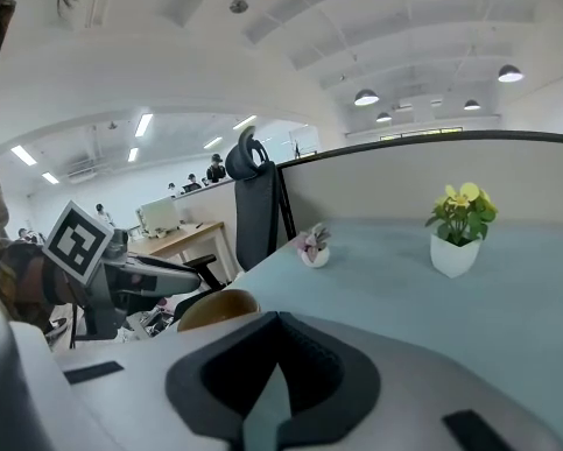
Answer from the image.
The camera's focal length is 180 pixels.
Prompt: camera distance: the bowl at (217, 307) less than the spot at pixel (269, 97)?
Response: yes

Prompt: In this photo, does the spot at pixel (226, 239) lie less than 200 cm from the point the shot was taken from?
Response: yes

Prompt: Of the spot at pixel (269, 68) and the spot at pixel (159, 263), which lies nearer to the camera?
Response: the spot at pixel (159, 263)

